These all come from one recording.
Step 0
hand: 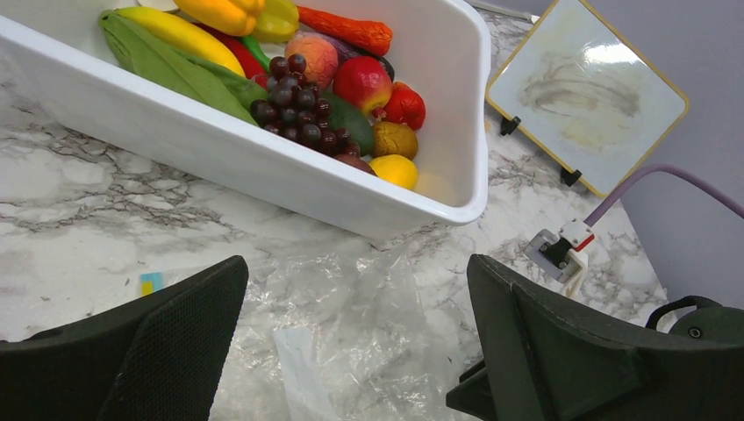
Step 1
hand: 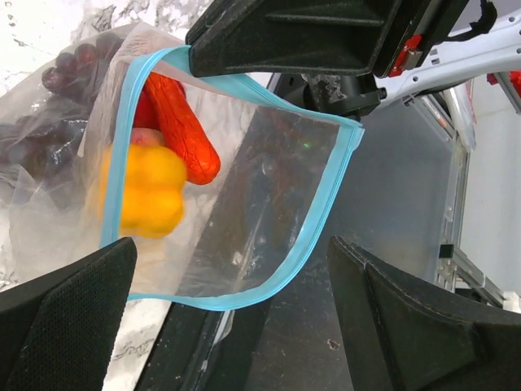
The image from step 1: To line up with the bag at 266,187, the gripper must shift right.
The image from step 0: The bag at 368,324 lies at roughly 41.6 centimetres from the camera.
